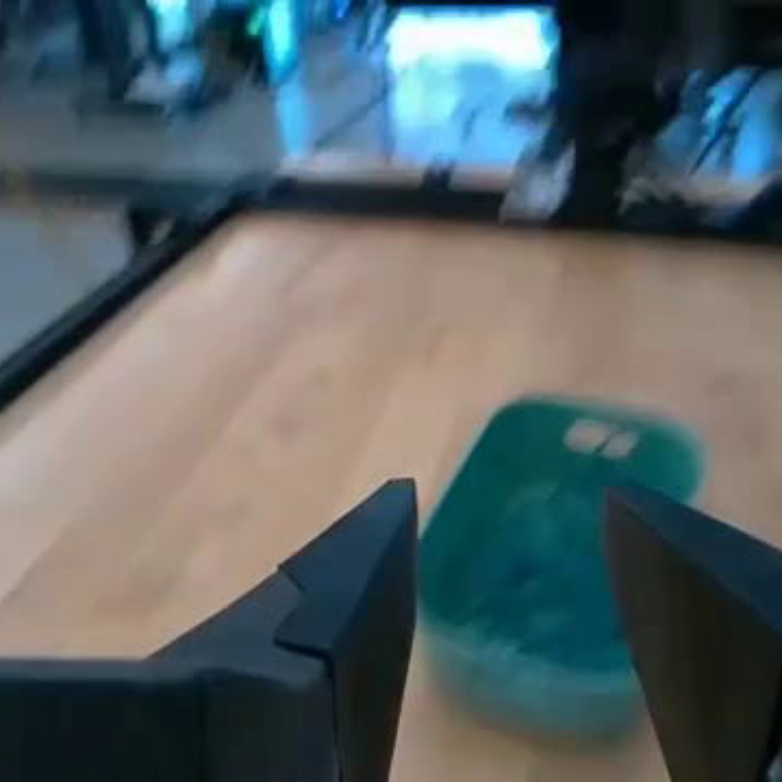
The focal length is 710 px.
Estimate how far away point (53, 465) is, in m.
0.42
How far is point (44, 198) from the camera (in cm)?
304.8
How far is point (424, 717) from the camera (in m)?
0.29
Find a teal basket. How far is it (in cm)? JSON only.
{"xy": [520, 631], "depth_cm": 30.9}
